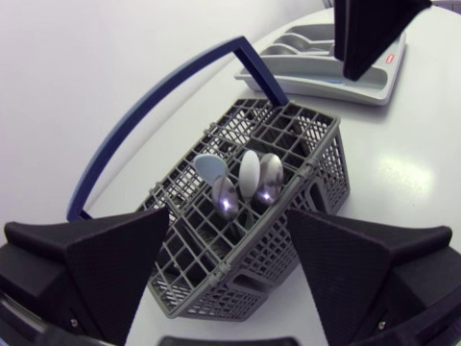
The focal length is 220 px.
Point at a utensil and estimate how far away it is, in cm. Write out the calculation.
Position in the image: (272, 171)
Edges: (266, 205), (274, 154)
Span in pixels = √((274 − 266)² + (205 − 154)²) = 52 px
True span ≈ 3.7 cm
Depth = focal length × true span / span in pixels = 220 × 3.7 / 52 = 15.7 cm
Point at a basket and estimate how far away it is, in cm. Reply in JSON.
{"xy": [225, 260], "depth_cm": 14.2}
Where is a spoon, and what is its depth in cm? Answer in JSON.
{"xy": [249, 166], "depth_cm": 15.2}
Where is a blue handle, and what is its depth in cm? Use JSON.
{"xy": [238, 46], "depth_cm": 16.7}
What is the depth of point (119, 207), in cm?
52.5
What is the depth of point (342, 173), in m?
0.208
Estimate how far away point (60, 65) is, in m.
0.477
